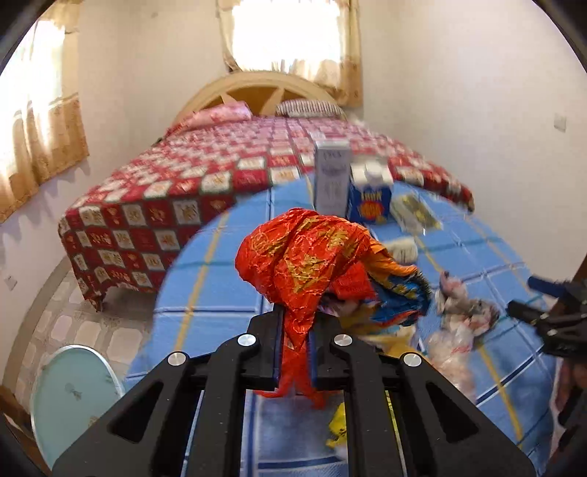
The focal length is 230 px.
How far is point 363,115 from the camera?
88.39 inches

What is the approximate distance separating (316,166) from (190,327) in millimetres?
282

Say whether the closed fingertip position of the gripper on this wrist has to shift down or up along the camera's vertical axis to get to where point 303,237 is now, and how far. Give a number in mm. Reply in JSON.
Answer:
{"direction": "up", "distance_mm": 36}

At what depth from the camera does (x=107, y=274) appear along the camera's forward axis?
737 millimetres

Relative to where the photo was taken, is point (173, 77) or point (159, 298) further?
point (173, 77)

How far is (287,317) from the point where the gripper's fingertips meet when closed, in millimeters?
37

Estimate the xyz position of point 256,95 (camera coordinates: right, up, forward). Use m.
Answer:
(-0.394, 1.541, 2.019)

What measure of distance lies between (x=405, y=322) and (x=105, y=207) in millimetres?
844

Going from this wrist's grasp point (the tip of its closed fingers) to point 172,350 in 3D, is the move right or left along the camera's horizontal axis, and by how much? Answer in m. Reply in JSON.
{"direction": "left", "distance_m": 0.119}

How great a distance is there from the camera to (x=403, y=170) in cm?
61.8

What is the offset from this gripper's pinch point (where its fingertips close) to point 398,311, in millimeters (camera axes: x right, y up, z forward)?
(70, -11, 3)

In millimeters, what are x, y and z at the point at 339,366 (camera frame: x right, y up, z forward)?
(15, -42, 67)

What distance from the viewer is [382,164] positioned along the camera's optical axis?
34.6cm

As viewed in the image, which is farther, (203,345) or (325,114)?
(325,114)

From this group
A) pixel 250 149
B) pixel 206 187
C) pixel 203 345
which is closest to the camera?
pixel 203 345

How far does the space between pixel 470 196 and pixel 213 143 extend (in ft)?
4.012

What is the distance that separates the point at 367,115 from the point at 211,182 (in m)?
2.369

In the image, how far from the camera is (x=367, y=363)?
6.3 cm

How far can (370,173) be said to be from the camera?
1.077ft

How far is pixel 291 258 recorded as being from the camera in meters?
0.098

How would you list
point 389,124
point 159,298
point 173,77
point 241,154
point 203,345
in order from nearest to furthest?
point 203,345, point 159,298, point 241,154, point 173,77, point 389,124

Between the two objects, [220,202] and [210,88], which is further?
[210,88]

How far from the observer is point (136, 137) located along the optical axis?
6.761ft

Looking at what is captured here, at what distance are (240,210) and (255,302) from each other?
0.678 ft

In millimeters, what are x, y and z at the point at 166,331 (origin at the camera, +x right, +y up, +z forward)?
(-135, -95, 199)

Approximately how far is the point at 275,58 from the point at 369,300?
103.36 inches

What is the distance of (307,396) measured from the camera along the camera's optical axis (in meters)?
0.149
